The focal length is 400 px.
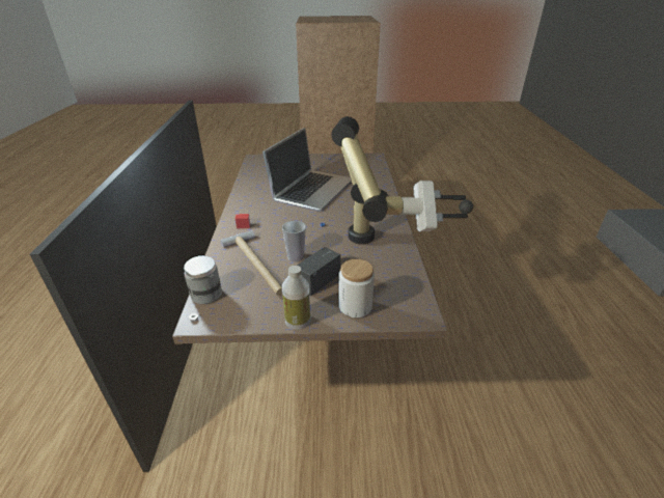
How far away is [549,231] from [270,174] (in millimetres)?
1960

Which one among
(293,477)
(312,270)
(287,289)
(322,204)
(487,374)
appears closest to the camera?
(287,289)

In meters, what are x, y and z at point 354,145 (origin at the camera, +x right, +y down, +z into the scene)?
(0.064, -0.294, 1.142)

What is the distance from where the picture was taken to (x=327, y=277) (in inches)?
45.21

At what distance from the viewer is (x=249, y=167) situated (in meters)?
1.866

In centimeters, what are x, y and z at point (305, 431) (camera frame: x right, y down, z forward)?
(-9.6, 66.4, 146.3)

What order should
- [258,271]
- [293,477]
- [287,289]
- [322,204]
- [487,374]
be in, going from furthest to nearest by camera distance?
1. [487,374]
2. [322,204]
3. [293,477]
4. [258,271]
5. [287,289]

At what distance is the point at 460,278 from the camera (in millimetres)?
2195

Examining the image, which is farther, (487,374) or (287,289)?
(487,374)

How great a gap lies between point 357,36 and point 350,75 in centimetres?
20.1

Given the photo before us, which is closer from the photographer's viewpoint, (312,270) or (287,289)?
(287,289)

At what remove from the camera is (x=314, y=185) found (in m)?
1.680

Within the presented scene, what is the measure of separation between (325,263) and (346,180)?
69.4cm

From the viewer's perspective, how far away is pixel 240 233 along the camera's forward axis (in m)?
1.342

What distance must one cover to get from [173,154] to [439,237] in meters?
1.641

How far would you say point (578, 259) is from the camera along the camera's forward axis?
233.8 cm

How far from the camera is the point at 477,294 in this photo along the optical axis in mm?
2088

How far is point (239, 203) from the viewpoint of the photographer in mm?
1570

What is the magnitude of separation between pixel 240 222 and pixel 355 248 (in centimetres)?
41.6

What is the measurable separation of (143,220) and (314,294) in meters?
0.649

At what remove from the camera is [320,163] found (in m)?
1.906

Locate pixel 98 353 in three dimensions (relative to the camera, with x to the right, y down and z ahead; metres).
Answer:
(-0.612, 0.273, 1.049)
